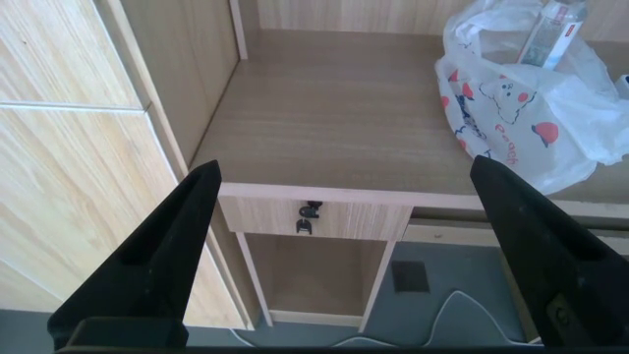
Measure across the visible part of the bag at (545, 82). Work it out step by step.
True span ≈ 23.8 cm
Edge pixels: (459, 141), (593, 51)
Span in the image = √((593 - 459)² + (141 - 51)²) = 161 px
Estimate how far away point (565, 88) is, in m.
0.339
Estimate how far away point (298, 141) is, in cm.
48.1
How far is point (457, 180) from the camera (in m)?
0.435
